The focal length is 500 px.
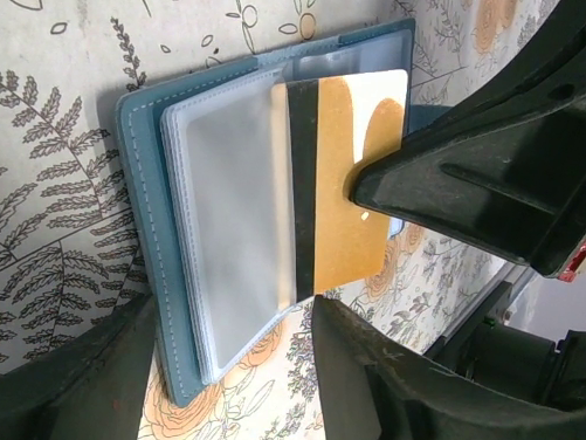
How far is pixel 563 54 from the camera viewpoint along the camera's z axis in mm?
200

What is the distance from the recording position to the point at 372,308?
0.29 meters

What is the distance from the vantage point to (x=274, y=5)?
0.17 metres

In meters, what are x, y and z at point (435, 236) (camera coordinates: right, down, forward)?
(0.094, 0.012, 0.347)

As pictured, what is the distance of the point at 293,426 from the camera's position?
9.60 inches

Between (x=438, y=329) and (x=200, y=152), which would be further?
(x=438, y=329)

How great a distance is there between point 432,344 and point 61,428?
37.3cm

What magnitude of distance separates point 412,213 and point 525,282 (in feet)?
1.67

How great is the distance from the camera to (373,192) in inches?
7.54

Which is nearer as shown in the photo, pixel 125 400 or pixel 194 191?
pixel 125 400

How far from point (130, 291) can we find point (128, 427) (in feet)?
0.15

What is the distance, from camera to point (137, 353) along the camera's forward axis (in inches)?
4.54

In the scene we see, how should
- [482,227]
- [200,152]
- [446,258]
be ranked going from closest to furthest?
1. [200,152]
2. [482,227]
3. [446,258]

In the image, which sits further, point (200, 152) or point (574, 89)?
point (574, 89)

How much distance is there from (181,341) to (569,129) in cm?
15.9

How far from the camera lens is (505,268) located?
554 millimetres

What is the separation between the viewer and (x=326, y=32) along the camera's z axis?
0.636ft

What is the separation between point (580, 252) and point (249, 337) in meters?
0.13

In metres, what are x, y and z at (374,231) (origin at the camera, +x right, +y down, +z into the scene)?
(0.033, 0.005, 0.211)

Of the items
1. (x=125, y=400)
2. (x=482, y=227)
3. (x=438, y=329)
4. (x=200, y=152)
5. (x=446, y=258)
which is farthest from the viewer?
(x=438, y=329)

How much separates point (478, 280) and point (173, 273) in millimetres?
388

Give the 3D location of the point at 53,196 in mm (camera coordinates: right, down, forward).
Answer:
(-58, -6, 116)

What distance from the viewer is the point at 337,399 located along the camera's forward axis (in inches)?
4.22
